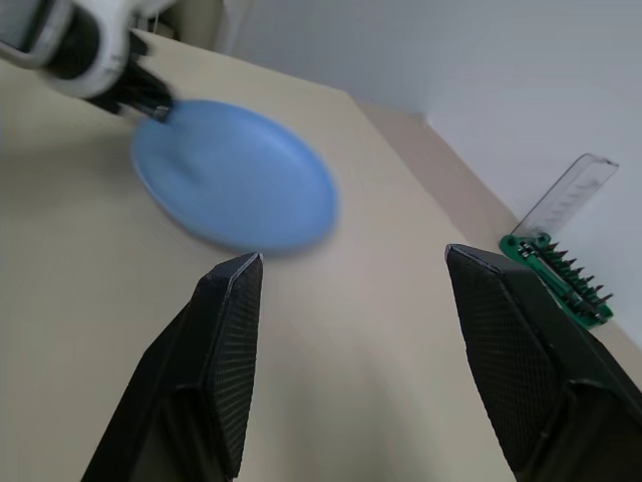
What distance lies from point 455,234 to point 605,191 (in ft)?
0.74

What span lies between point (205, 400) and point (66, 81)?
0.26 meters

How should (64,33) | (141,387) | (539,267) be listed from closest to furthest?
(141,387) → (64,33) → (539,267)

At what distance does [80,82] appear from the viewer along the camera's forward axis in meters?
0.24

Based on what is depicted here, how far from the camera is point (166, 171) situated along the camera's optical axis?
1.115ft

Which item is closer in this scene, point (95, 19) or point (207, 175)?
point (95, 19)

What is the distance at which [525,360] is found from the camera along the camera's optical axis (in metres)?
0.07

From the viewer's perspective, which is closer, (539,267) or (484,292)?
(484,292)

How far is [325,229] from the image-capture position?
0.39 meters

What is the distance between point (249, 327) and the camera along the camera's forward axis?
0.269ft

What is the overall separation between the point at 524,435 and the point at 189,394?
5.6 centimetres

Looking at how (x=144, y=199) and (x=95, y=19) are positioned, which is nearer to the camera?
(x=95, y=19)

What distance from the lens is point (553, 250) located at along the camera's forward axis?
1.834 ft

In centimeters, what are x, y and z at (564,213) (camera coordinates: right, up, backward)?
(37.0, 4.0, -58.5)

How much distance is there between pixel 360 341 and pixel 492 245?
1.054 feet

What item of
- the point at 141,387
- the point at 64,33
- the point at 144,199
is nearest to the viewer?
the point at 141,387

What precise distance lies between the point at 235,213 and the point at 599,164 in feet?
1.69

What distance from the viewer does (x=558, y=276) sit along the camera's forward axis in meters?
0.51

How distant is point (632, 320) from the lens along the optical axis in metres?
0.52

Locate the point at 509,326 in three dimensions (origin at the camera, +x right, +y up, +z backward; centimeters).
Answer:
(3.4, -1.5, -6.9)

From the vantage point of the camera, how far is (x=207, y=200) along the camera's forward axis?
1.101ft

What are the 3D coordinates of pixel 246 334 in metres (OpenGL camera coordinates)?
(-0.014, -0.019, -0.080)

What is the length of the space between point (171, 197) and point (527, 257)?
0.45 m
